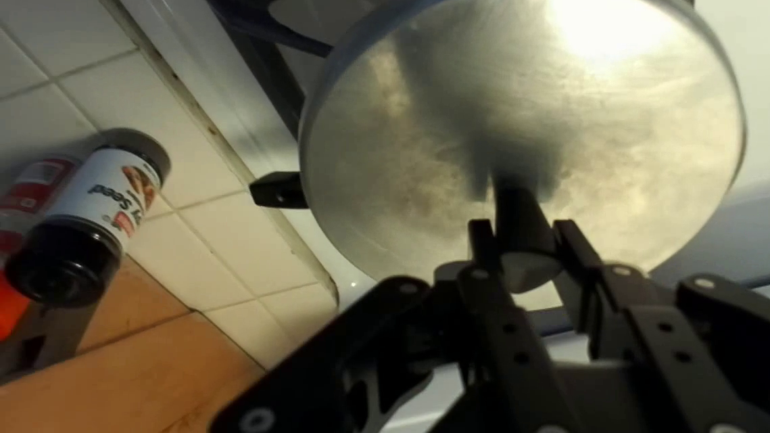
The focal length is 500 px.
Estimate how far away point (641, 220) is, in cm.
18.5
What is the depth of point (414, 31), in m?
0.138
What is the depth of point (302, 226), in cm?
40.0
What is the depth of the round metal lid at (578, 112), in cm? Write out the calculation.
Actual size ≈ 13.9 cm
Edge pixels: (301, 126), (741, 105)
Size in pixels = √((741 - 301)² + (126 - 105)²) = 441 px
Distance from the camera = focal length × actual size / size in pixels = 500 × 13.9 / 441 = 15.8 cm
